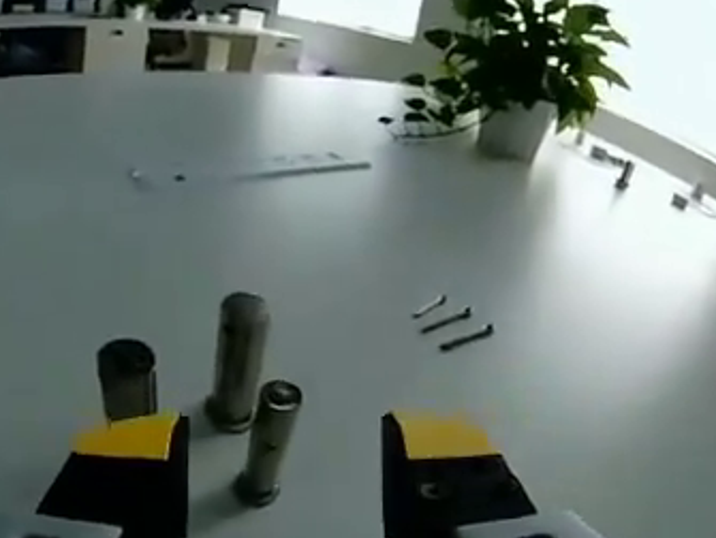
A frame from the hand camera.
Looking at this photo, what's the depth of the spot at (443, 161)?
68.6 cm
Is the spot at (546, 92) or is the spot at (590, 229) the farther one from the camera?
the spot at (546, 92)
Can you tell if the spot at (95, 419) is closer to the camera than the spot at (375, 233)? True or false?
true
